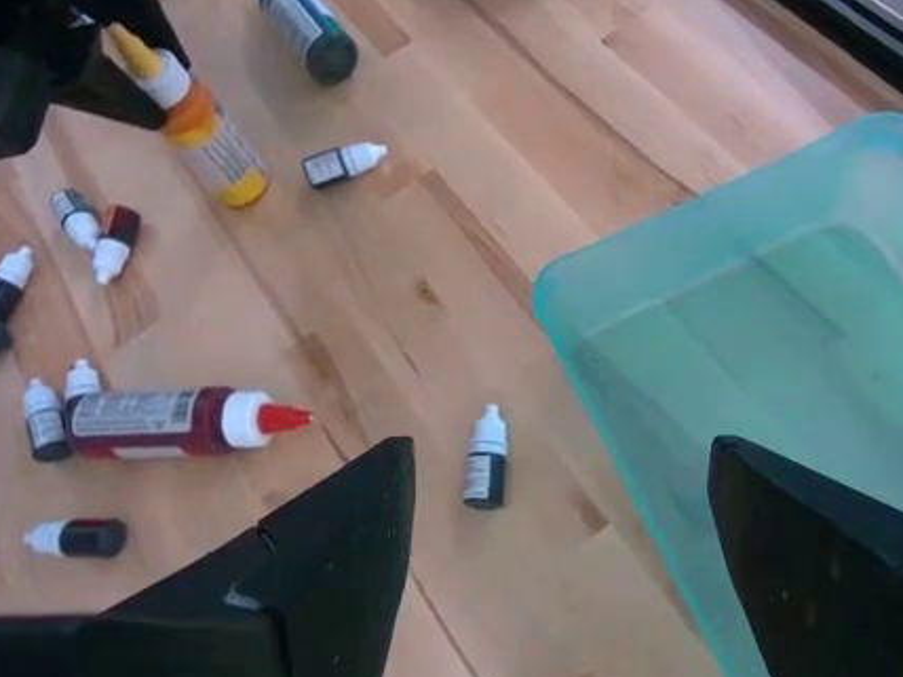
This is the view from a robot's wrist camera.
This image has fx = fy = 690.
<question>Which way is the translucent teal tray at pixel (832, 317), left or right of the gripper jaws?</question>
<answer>Right</answer>
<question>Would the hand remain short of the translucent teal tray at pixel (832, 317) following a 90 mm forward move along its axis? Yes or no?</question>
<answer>Yes</answer>
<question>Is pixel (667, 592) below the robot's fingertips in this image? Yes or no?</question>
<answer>Yes</answer>
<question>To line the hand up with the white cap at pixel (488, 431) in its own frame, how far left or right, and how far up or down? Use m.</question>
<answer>Left by 0.023 m, down by 0.089 m</answer>
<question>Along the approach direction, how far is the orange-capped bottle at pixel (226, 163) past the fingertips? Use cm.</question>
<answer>30.3 cm</answer>
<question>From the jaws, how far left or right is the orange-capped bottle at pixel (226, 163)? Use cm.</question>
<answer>Left by 17.3 cm</answer>
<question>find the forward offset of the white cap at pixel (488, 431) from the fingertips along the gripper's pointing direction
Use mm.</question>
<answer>195 mm</answer>
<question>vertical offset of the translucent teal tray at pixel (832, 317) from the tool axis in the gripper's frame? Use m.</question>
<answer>Down by 0.043 m</answer>
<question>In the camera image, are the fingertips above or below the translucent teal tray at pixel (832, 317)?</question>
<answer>Below</answer>
